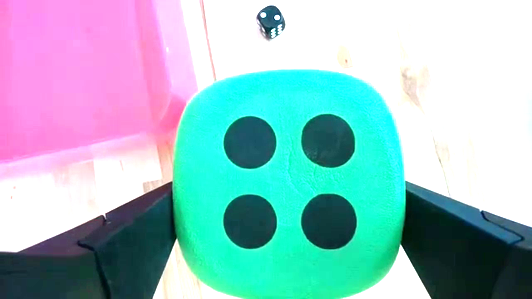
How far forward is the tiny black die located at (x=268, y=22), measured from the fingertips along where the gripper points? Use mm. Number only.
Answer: 81
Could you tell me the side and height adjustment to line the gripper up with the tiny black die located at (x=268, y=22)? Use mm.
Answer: 8 to the left; 69 up
